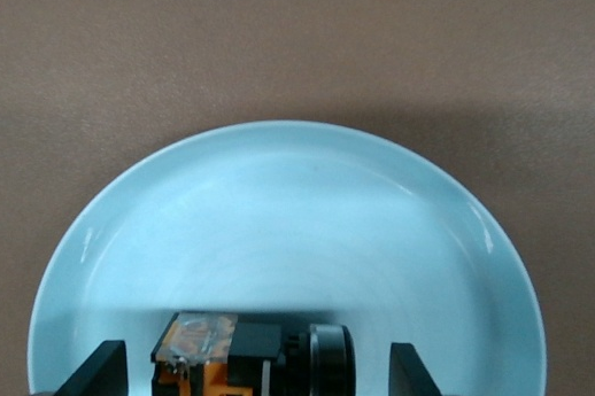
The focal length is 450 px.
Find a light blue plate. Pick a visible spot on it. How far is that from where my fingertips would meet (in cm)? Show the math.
Where the fingertips would meet: at (258, 367), depth ≈ 16.4 cm
Light blue plate: at (319, 222), depth ≈ 16.1 cm
Ahead = object depth − fingertip depth = 16.1 − 16.4 = -0.3 cm
Right of the fingertips ≈ 2.2 cm
Down from the fingertips ≈ -5.4 cm
Straight-line distance = √(ahead² + right² + down²) = √((-0.3)² + 2.2² + (-5.4)²) = 5.8 cm
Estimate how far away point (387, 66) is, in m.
0.160
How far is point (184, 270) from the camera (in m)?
0.166
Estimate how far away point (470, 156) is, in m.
0.165
